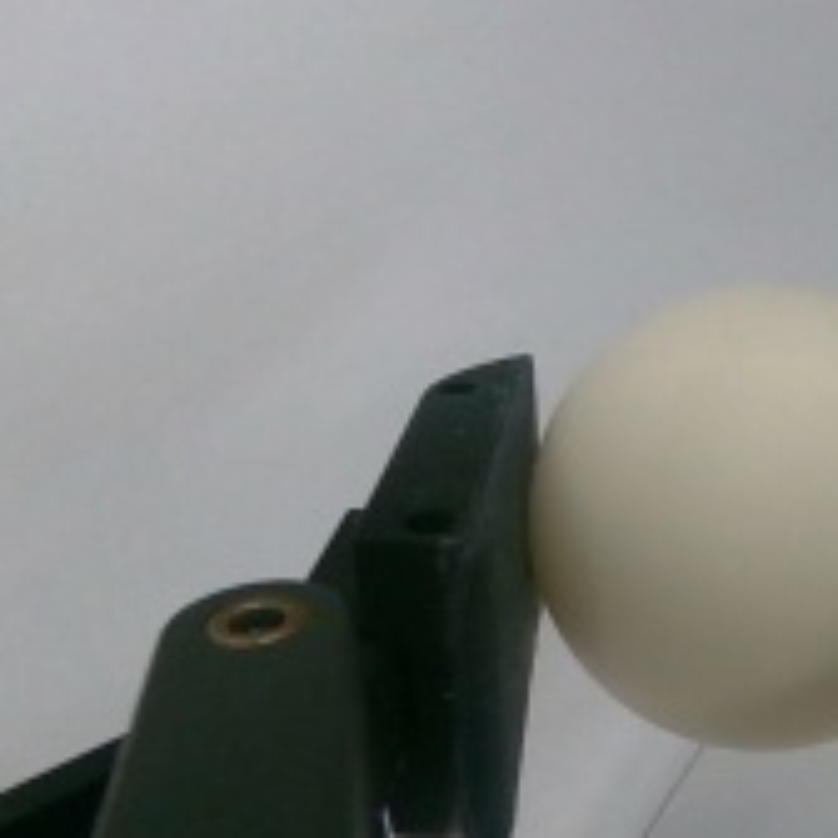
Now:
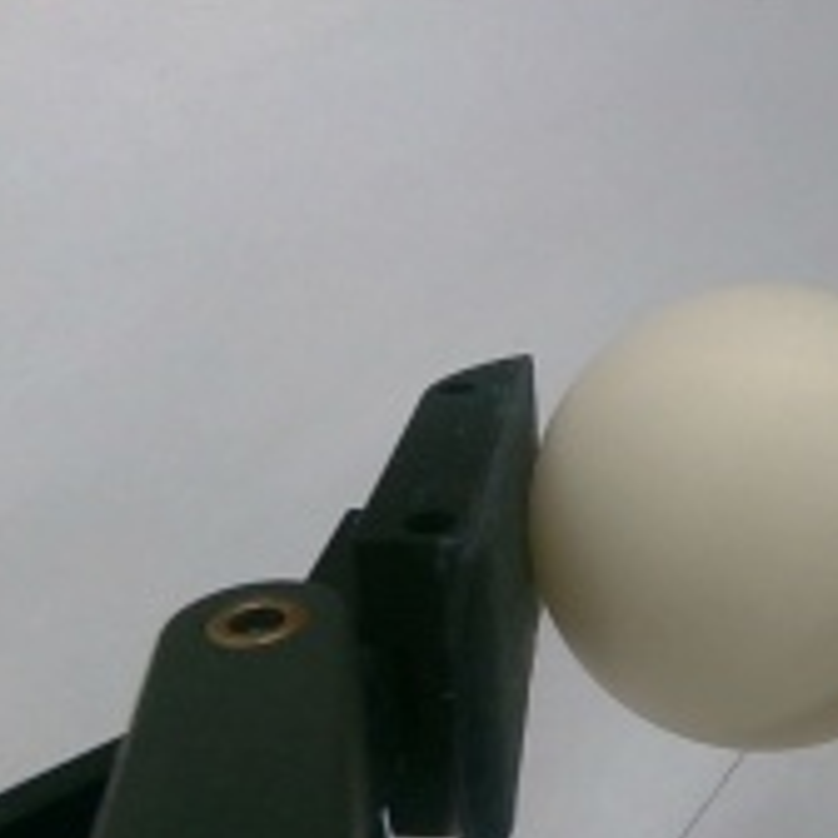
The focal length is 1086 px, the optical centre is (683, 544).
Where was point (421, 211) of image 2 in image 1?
[246, 158]
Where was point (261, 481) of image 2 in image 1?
[29, 518]
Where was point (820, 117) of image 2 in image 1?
[736, 28]
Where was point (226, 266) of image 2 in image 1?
out of view
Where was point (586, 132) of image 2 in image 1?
[453, 52]
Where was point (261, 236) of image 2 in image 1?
[40, 196]
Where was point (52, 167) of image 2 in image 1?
out of view
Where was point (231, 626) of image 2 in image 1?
on the gripper
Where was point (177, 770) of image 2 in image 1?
on the gripper
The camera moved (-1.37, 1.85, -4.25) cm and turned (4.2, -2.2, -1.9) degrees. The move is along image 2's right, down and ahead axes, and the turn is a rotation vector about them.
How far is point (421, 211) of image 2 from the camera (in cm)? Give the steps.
In image 1: (246, 158)
Lens distortion: small
Corrected for the turn = (246, 158) rotated by (-4.2, 2.2, 1.9) degrees = (314, 237)
Parallax in x = 314 − 421 = -107 px
Pixels from centre = 314 − 683 = -369 px
Depth = (focal length × move right − pixels from centre × move ahead) ÷ parallax = (1086 × (-1.37) − (-369) × (-4.25)) ÷ (-107) = (-1487.82 − 1568.25) ÷ (-107) = -3056.07 ÷ (-107) = 28.6 cm
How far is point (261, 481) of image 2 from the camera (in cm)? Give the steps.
In image 1: (29, 518)
Lens distortion: small
Corrected for the turn = (29, 518) rotated by (-4.2, 2.2, 1.9) degrees = (84, 577)
Parallax in x = 84 − 261 = -177 px
Pixels from centre = 84 − 683 = -599 px
Depth = (focal length × move right − pixels from centre × move ahead) ÷ parallax = (1086 × (-1.37) − (-599) × (-4.25)) ÷ (-177) = (-1487.82 − 2545.75) ÷ (-177) = -4033.57 ÷ (-177) = 22.8 cm
